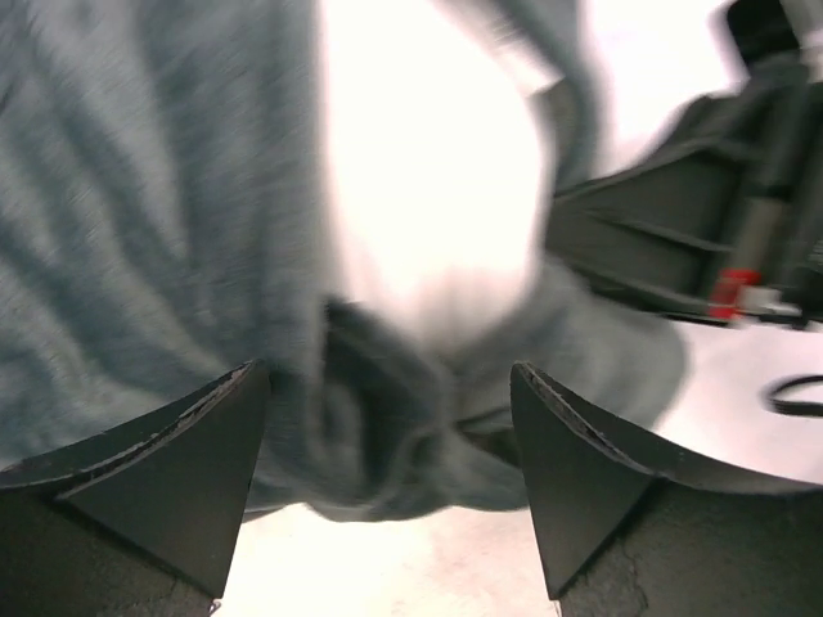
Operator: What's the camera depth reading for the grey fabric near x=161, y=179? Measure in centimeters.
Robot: approx. 15.6 centimeters
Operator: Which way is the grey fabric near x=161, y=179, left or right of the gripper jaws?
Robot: left
